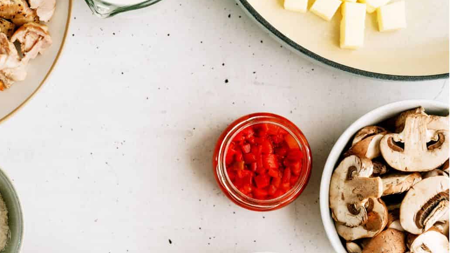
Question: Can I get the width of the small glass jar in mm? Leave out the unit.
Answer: 69

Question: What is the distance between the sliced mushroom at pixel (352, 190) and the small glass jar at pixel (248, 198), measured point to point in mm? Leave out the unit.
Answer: 71

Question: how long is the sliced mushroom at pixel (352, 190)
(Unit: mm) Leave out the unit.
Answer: 56

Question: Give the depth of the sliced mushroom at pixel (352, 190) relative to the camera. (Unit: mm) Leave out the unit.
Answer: 516

